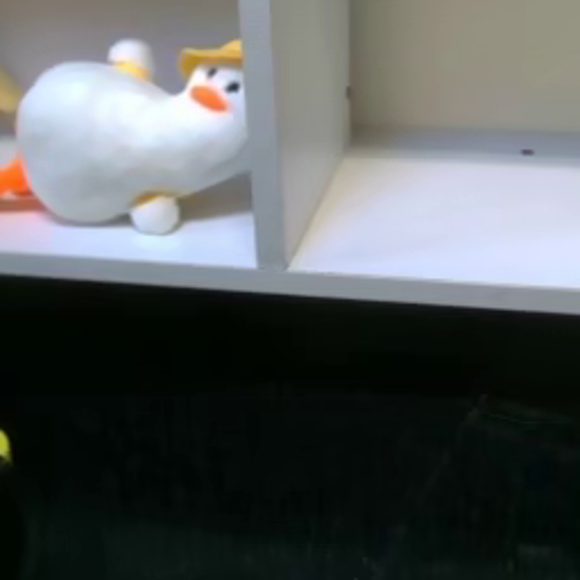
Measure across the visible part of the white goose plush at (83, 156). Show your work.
True size ≈ 7.5 cm
Edges: (83, 62), (83, 223)
Size in the image = 223 − 62 = 161 px
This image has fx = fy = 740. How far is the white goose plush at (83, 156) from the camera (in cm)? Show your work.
Depth = focal length × true size ÷ size in the image = 740 × 7.5 ÷ 161 = 34.5 cm
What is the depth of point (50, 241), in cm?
34.8
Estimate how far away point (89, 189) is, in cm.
34.3
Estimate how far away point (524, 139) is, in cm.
47.4
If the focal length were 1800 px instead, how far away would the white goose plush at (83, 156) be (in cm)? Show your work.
Depth = focal length × true size ÷ size in the image = 1800 × 7.5 ÷ 161 = 83.9 cm
